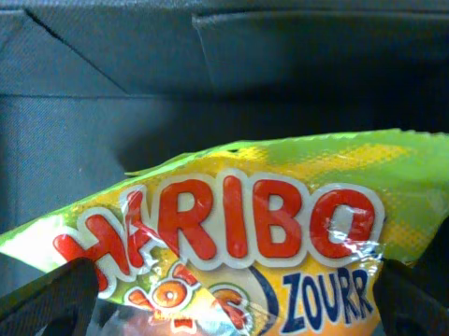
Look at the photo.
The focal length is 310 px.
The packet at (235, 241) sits 19 mm from the gripper's fingertips.
